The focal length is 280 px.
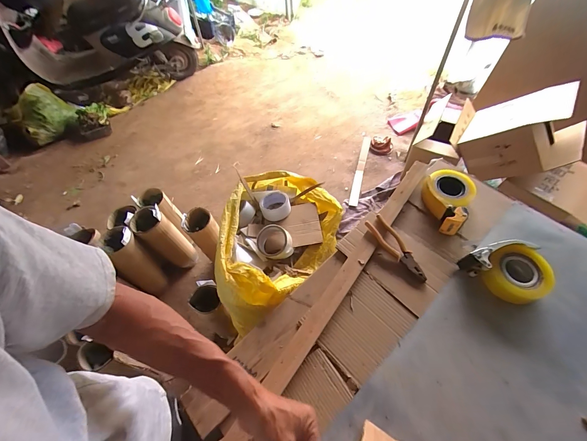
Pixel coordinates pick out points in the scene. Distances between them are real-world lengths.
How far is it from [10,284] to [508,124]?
1.561 meters

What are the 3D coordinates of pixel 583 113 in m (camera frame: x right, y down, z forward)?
(1.292, -0.475, 1.247)

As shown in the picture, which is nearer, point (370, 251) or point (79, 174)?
point (370, 251)

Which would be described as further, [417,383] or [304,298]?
[304,298]

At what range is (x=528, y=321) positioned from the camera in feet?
1.936

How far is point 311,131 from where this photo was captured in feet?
6.688

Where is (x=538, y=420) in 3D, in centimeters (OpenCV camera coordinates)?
(44.5, 36.2, 50.7)

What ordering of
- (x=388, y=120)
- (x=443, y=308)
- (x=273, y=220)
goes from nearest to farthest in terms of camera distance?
(x=443, y=308) → (x=273, y=220) → (x=388, y=120)

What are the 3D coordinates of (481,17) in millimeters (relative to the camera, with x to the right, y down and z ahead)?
(697, -754, 1040)

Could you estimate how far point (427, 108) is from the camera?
147.5cm

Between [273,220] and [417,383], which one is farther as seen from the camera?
[273,220]

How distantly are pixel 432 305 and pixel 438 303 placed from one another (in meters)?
0.017

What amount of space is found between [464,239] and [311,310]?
0.421m

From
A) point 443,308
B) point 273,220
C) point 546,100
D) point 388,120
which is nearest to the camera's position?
point 443,308

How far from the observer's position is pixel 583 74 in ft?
3.843

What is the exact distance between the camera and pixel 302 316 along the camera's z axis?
633 mm

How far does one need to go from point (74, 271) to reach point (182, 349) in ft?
0.539

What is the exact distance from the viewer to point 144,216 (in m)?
1.210

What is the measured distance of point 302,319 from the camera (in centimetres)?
62.7

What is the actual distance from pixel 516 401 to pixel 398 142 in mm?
1568

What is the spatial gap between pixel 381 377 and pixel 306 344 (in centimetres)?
15.9

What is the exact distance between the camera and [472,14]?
1.057 meters

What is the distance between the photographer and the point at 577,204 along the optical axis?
123.9cm
